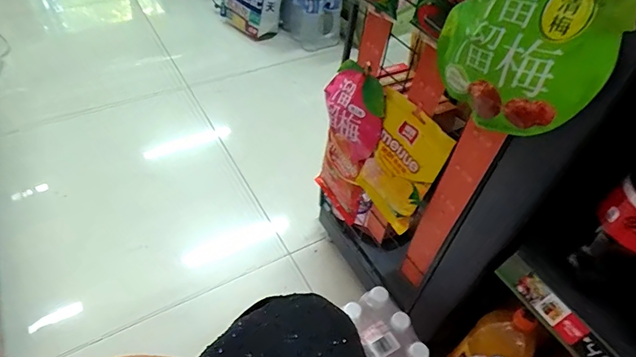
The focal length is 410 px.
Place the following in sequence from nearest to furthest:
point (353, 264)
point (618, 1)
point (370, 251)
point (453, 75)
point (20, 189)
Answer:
point (618, 1)
point (453, 75)
point (370, 251)
point (353, 264)
point (20, 189)

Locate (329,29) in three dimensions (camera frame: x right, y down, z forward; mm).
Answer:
(47, -600, 1657)

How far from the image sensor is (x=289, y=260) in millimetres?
1073

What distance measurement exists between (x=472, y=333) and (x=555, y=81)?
45.9 cm

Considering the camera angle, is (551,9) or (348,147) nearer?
(551,9)

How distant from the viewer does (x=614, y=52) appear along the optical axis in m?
0.337

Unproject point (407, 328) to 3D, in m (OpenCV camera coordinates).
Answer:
(0.156, 0.260, 0.713)

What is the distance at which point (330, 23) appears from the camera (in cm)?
166.2

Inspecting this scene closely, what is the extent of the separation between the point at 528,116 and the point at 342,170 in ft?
1.449

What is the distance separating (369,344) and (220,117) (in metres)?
1.226

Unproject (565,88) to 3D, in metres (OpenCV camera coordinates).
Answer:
(0.216, -0.078, 0.359)

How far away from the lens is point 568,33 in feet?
1.133

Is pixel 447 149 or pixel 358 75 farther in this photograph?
pixel 358 75

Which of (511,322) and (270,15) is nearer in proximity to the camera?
(511,322)

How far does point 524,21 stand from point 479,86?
0.071 metres

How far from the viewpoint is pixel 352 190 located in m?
0.812

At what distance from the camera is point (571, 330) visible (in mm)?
494

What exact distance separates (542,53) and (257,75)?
1.347 m

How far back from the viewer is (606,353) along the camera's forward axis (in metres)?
0.468

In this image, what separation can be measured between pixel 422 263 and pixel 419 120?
0.880 feet

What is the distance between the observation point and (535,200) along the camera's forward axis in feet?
1.525

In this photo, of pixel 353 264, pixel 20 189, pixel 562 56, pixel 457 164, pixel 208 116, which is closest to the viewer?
pixel 562 56

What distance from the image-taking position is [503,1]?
1.235ft
